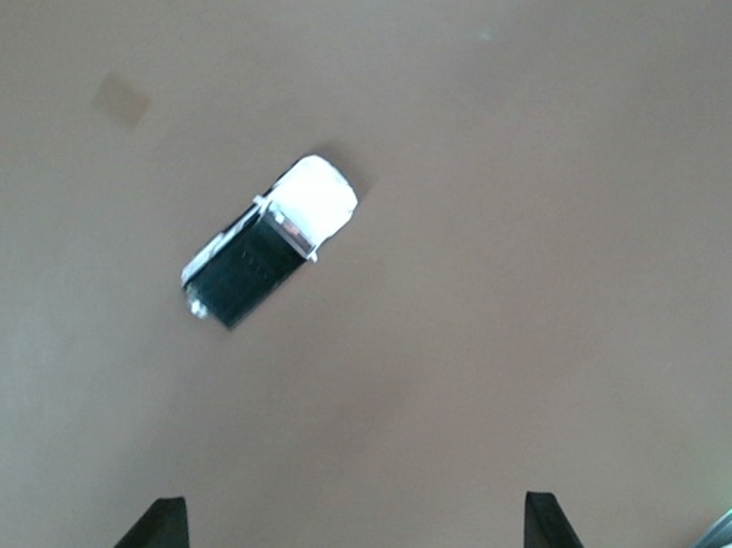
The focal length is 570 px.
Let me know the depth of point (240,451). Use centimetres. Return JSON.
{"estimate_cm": 45.7}
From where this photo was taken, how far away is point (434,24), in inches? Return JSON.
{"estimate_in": 15.3}
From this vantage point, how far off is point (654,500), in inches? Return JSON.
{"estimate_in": 20.4}
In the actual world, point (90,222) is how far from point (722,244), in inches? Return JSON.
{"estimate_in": 19.2}
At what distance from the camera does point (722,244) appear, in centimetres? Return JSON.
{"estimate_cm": 45.6}
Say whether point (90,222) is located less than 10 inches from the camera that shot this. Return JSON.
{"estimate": false}
